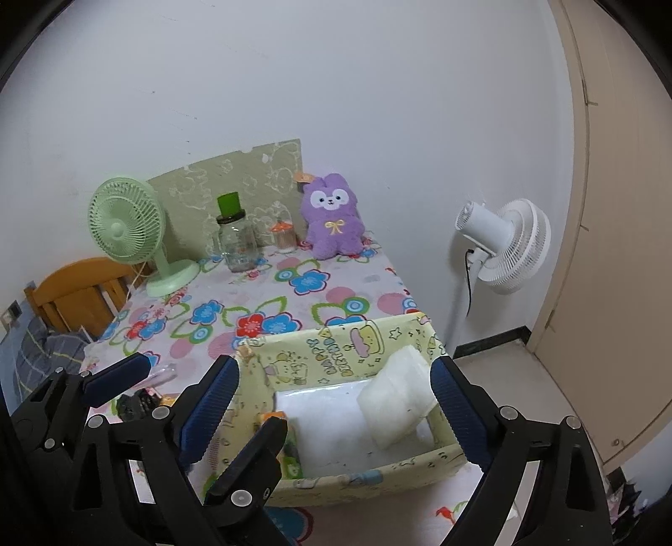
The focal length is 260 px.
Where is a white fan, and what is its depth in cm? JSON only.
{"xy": [512, 240], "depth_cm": 56.2}
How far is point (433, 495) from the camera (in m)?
0.173
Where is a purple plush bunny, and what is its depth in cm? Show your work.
Pixel: (330, 201)
Endpoints: (306, 220), (356, 211)
Size in the image = sqrt((356 - 306)^2 + (220 - 211)^2) = 51 px
Actual size ≈ 12.1 cm
Depth = focal length * actual size / size in the image = 260 * 12.1 / 51 = 61.7 cm
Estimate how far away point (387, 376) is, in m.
0.239
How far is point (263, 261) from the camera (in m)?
0.632
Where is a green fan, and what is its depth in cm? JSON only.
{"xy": [127, 216], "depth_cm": 40.0}
